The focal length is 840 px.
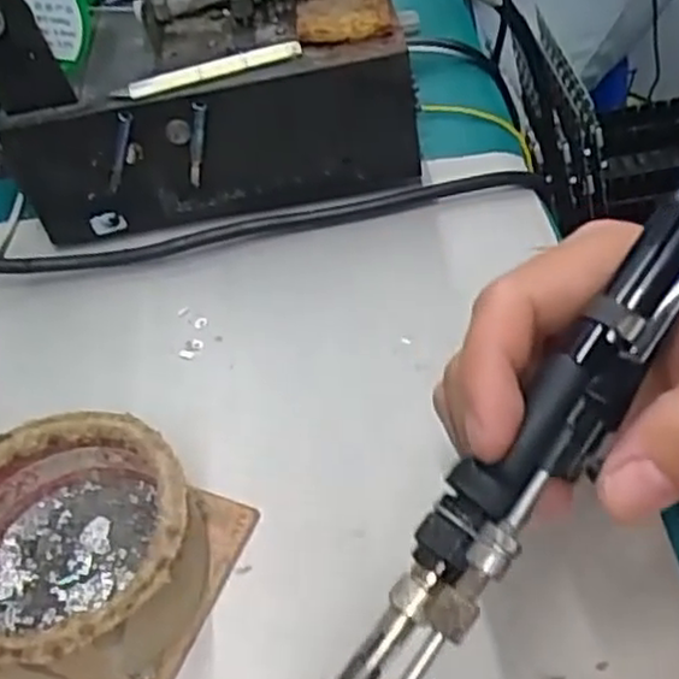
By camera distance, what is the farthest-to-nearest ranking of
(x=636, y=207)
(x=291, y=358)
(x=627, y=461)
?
(x=636, y=207) > (x=291, y=358) > (x=627, y=461)

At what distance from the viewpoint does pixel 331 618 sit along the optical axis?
275 mm

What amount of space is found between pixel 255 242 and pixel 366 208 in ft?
0.177

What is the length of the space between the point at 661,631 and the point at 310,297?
192 millimetres

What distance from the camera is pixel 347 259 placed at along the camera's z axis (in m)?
0.380

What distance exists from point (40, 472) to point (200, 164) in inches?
5.79

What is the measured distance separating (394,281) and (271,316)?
0.057 m

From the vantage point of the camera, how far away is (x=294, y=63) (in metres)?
0.351

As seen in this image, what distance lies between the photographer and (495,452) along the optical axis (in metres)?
0.211

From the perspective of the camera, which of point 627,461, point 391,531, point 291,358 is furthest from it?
point 291,358

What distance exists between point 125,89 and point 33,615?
210 millimetres

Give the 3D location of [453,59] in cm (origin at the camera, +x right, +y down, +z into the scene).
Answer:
(6.4, -15.7, 46.5)

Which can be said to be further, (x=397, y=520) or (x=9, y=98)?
(x=9, y=98)

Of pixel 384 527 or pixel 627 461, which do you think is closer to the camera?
pixel 627 461

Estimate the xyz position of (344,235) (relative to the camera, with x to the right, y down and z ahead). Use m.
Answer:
(0.003, -0.048, 0.388)

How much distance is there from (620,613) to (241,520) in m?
0.132

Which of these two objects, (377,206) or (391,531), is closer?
(391,531)

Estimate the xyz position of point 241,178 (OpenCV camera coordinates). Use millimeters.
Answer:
(-45, -74, 383)

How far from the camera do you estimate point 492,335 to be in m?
0.219

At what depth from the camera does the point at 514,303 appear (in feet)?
0.732

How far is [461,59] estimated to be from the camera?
0.466 meters

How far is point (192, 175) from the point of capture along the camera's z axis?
1.226 feet

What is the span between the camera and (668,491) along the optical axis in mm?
208
